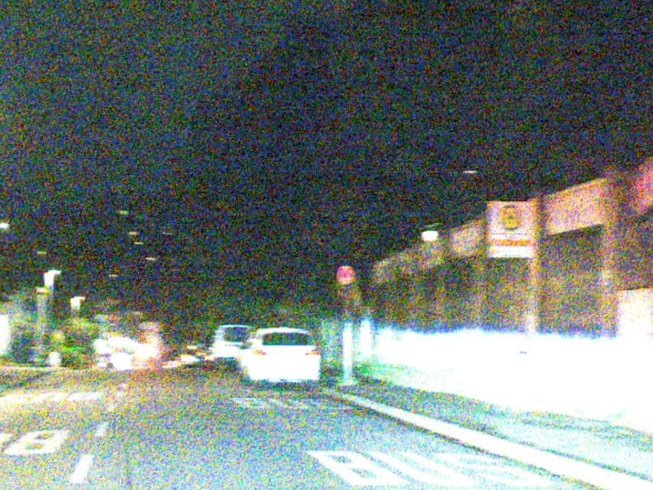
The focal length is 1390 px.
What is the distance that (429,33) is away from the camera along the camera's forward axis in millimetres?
26585

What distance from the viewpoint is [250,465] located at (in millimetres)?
15478

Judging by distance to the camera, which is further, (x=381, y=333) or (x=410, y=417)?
(x=381, y=333)

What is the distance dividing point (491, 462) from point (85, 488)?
488 centimetres

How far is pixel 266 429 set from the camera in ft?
68.7

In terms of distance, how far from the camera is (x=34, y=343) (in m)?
80.2

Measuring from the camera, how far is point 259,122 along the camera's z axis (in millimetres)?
62288

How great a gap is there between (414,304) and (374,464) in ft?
64.8

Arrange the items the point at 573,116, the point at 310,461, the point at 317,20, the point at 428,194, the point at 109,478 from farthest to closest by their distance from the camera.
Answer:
the point at 317,20 > the point at 428,194 > the point at 573,116 > the point at 310,461 > the point at 109,478

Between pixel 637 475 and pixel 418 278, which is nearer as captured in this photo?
pixel 637 475

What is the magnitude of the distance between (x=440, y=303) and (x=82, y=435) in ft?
43.2

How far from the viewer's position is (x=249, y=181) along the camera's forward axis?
201ft

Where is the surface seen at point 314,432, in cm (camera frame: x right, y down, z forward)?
(-16, 259, 2030)

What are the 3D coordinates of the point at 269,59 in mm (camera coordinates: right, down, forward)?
(-2598, -8372, 67356)

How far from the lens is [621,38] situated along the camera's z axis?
21597 mm

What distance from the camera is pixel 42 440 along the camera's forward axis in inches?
772

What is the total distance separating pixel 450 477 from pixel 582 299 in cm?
806

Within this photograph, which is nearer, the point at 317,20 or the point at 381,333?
the point at 381,333

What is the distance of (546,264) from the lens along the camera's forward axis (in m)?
23.8

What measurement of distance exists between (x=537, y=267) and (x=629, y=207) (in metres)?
3.38

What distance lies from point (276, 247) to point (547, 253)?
4355 centimetres

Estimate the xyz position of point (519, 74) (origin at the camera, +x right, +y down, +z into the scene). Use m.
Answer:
(3.25, -2.75, 23.46)

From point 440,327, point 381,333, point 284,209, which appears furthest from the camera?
point 284,209
